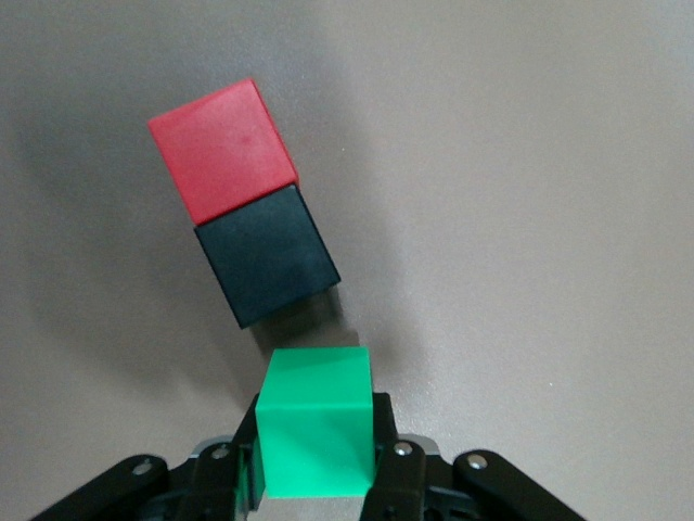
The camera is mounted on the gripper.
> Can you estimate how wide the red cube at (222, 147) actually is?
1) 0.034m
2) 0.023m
1
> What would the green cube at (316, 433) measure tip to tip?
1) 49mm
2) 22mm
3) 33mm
1
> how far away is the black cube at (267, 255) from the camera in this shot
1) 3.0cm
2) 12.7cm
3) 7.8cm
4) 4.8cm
2
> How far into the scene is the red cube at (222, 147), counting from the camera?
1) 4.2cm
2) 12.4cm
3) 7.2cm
2
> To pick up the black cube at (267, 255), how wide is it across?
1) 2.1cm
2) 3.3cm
2
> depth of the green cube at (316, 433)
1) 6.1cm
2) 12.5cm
2
